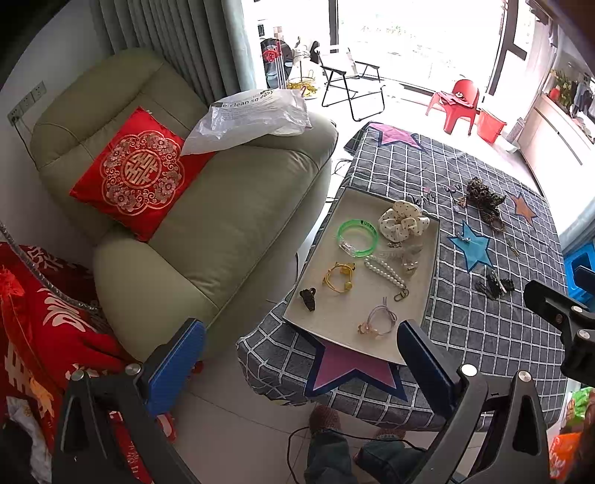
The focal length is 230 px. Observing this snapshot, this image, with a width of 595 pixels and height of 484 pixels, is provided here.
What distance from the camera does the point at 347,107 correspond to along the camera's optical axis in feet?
5.745

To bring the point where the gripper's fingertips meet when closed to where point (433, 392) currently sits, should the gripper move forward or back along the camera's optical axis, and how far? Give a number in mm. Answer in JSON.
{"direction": "back", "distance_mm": 61}

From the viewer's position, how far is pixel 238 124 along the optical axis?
0.672 metres

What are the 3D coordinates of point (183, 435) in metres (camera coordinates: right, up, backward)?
(-0.501, -0.773, -0.658)

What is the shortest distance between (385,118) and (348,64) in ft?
2.018

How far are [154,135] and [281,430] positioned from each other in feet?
3.894

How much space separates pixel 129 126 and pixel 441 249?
1024 millimetres

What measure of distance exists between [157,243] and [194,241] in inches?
6.05

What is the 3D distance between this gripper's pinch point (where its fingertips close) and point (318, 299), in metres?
0.253

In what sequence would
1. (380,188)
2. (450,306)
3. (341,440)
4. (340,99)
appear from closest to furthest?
(450,306), (380,188), (341,440), (340,99)

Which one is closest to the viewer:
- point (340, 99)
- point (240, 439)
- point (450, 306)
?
point (450, 306)

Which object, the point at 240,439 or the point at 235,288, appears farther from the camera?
the point at 240,439

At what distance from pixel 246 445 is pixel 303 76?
285.9cm

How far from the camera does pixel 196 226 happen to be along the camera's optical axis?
597mm

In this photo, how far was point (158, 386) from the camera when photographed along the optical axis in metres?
0.063

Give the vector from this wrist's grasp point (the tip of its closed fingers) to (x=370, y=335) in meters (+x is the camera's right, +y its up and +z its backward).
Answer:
(0.114, -0.096, -0.212)

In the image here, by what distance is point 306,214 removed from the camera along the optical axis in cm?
80.7

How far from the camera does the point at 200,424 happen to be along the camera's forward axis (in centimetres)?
69.3

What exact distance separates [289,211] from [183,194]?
0.363 metres

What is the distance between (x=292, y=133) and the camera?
2.193 feet

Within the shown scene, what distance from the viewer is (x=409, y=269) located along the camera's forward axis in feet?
1.219

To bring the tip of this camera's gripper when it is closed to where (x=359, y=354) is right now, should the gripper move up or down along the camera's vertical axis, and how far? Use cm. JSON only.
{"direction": "down", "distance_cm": 12.3}

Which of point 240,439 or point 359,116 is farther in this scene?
point 359,116

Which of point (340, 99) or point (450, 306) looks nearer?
point (450, 306)

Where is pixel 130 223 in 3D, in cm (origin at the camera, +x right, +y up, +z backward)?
(-54.6, 9.8, -58.8)

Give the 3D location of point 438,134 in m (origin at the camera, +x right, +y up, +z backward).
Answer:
(1.227, 1.054, -1.557)

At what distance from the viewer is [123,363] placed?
0.417m
